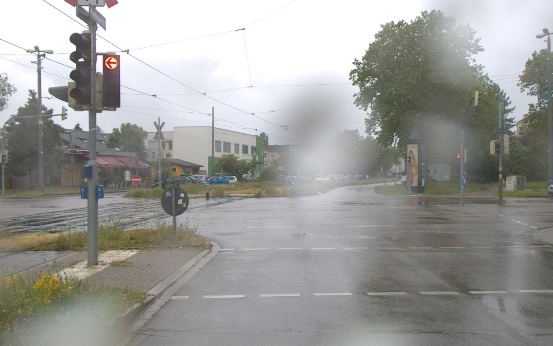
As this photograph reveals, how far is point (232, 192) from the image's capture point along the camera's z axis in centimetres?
4312

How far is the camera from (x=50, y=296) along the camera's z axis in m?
4.61

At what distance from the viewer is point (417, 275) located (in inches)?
325

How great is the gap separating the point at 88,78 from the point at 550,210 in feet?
60.1

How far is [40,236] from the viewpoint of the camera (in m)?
12.8

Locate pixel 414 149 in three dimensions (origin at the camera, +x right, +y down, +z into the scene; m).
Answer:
(11.75, -1.91, 46.05)

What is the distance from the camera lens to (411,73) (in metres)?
49.0

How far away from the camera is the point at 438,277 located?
8.05 m

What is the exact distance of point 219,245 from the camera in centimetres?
1143

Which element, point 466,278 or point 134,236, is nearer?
point 466,278

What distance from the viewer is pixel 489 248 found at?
36.2 ft

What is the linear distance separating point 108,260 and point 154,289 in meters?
2.55

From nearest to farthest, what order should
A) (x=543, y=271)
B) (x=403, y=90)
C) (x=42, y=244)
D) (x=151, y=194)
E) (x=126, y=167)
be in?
(x=543, y=271), (x=42, y=244), (x=151, y=194), (x=403, y=90), (x=126, y=167)

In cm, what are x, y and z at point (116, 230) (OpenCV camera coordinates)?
(-350, 121, 1206)

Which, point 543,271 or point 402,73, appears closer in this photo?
point 543,271

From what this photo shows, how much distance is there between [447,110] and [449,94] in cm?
636

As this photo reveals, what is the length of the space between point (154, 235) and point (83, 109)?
11.8 feet

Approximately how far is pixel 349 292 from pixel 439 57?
46.8 metres

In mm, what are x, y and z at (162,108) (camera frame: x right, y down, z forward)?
(-1917, -1026, 9238)

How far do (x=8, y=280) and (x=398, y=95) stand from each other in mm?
46957

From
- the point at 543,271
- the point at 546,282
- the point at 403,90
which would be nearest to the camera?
the point at 546,282

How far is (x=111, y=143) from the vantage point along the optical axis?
68058 mm
